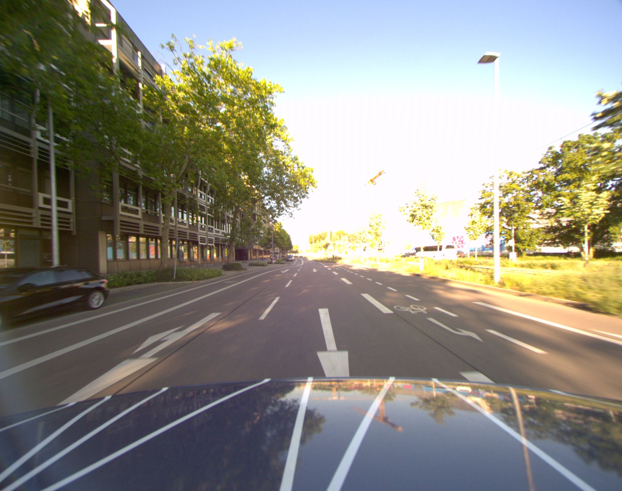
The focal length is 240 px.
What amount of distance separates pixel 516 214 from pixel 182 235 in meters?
44.4

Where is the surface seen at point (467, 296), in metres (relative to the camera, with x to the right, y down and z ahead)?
(5.37, 1.75, 8.23)

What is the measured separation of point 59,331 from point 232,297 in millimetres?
5039

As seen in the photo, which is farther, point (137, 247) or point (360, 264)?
point (360, 264)

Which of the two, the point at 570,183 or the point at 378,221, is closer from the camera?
the point at 378,221

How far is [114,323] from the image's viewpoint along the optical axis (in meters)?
6.55

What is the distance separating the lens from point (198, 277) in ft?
53.9

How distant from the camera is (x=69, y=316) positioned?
7322 millimetres

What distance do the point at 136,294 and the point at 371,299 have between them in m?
10.7

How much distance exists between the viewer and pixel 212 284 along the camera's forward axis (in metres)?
15.0

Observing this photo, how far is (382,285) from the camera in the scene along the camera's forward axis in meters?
11.5

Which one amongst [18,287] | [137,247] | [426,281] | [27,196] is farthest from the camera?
[137,247]

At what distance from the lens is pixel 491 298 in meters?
7.70

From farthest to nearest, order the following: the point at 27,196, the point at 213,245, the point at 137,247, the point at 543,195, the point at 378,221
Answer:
the point at 543,195, the point at 213,245, the point at 378,221, the point at 137,247, the point at 27,196

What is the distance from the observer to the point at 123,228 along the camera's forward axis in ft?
56.8

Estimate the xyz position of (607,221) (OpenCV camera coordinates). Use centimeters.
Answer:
(3494, -276, 2871)

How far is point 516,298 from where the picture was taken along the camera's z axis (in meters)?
7.32

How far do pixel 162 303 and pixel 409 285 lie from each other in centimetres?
1047

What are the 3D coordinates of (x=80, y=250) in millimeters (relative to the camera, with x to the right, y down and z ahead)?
(-15606, 375, 16280)

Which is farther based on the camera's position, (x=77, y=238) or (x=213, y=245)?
(x=213, y=245)

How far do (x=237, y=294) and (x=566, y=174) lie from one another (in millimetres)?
40877

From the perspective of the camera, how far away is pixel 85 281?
24.7 ft

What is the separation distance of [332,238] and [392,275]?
120ft
